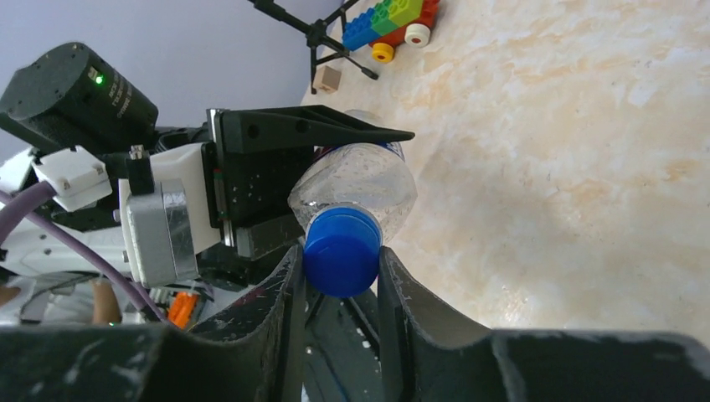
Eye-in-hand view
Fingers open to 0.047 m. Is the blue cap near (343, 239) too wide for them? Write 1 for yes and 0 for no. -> 0
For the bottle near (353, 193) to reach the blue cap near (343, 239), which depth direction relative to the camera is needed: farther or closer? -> Closer.
